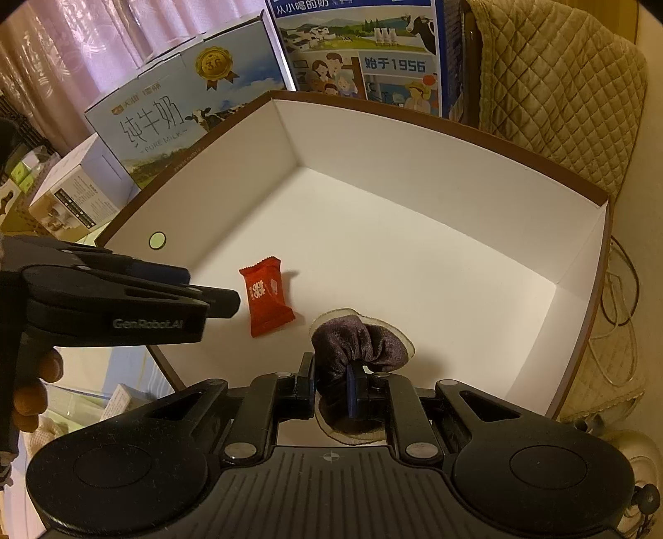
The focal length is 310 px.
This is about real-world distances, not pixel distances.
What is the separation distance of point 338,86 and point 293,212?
19.2 centimetres

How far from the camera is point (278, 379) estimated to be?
9.1 centimetres

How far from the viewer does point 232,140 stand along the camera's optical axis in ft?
0.967

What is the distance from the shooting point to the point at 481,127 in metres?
0.403

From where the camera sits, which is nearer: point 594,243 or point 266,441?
point 266,441

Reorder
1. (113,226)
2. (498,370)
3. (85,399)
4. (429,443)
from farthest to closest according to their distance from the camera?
(85,399), (113,226), (498,370), (429,443)

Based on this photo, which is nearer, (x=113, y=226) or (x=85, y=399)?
(x=113, y=226)

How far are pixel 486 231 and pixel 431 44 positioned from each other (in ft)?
0.691

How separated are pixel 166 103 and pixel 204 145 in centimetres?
13.5

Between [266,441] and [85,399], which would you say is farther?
[85,399]

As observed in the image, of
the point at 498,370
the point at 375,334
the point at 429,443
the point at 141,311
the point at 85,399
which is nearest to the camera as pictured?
the point at 429,443

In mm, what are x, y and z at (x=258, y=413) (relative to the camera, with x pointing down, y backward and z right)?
(31, -71, -18)

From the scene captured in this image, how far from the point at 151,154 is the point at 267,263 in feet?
0.941

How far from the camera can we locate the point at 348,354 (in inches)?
5.04

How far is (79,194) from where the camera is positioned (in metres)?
0.386

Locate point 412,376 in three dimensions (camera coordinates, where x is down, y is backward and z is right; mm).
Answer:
(69, -229, 63)

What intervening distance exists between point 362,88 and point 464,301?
293 mm

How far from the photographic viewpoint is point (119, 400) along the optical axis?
0.231 metres

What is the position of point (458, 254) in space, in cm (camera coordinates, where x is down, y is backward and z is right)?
(-3.1, -27.2, 11.9)

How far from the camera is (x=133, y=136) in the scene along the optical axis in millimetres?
337

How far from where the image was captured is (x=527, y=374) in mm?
182

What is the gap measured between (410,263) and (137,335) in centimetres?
23.4

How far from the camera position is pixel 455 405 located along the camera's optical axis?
73 millimetres
